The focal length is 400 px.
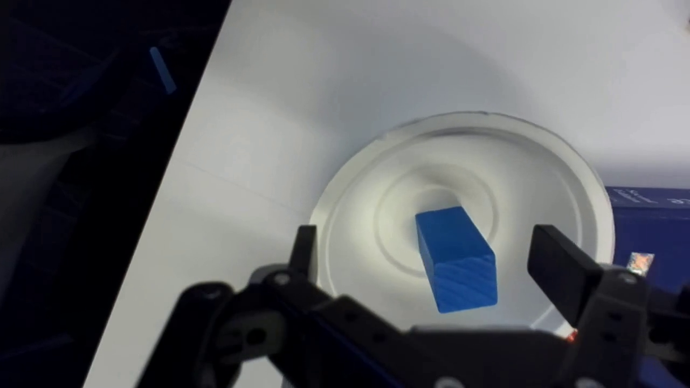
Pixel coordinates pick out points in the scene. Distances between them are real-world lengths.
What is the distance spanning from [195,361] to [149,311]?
0.24 meters

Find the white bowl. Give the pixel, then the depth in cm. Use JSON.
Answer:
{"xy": [351, 232], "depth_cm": 26.1}

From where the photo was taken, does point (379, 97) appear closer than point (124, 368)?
Yes

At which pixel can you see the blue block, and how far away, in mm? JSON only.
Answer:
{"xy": [458, 258], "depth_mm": 202}

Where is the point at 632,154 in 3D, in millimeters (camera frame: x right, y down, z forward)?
(178, -25, 248)

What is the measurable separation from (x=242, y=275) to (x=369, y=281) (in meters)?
0.09

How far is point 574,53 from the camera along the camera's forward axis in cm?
22.6

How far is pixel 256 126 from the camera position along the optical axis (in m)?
0.24

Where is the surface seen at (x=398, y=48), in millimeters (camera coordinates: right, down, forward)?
(29, -85, 227)

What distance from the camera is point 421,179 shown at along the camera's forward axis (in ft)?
0.84

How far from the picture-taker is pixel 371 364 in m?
0.08

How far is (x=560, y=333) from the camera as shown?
22.1 centimetres

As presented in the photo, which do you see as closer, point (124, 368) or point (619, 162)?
point (619, 162)

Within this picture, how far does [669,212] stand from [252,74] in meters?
0.25

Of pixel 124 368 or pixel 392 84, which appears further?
pixel 124 368

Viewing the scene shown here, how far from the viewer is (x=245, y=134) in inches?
9.69

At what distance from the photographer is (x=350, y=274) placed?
24.8cm

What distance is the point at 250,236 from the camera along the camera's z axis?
271mm

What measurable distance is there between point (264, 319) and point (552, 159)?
0.16 metres
